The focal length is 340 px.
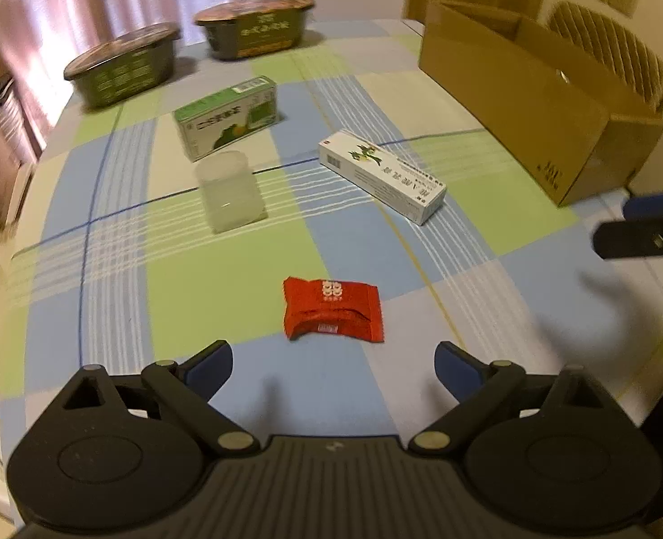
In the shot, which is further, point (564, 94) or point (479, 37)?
point (479, 37)

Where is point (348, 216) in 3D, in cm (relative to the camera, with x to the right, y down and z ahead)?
(1.5, -4.8, 29.7)

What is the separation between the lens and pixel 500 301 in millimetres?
252

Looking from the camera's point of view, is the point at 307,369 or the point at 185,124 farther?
the point at 185,124

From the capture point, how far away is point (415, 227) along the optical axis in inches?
11.48

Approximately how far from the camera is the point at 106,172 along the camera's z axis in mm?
325

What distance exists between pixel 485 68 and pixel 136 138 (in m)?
0.458

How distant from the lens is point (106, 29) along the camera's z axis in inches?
34.20

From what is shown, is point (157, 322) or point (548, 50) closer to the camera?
point (157, 322)

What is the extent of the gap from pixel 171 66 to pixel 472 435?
1.986ft

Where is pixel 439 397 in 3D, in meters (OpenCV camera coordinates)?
(0.074, 0.089, 0.211)

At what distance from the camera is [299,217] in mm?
294

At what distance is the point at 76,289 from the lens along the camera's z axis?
24.4 centimetres

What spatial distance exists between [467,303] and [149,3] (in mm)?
1564

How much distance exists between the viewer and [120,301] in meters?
0.241

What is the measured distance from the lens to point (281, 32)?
1.494 feet

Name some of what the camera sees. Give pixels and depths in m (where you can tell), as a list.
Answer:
- green box (227, 117): 0.320 m
- long white box (381, 175): 0.288 m
- red snack packet (331, 310): 0.227 m
- clear plastic cup (230, 193)
- open cardboard box (522, 98): 0.303 m
- padded chair (611, 53)

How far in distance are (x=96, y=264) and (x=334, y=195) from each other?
23.9 cm
